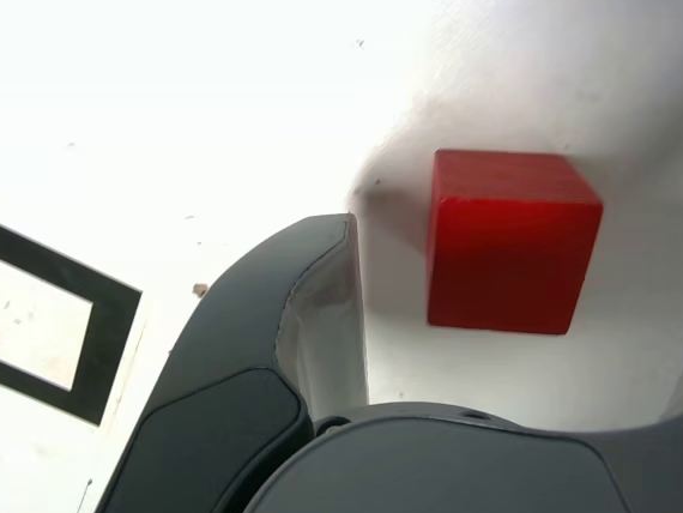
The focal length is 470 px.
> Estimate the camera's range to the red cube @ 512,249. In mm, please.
118
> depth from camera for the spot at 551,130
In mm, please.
141
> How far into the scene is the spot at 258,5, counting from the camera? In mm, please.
136
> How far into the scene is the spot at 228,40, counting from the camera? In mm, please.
142
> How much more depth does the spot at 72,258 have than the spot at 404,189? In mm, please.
34
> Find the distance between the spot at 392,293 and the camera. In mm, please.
177
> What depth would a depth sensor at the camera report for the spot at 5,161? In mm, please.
173
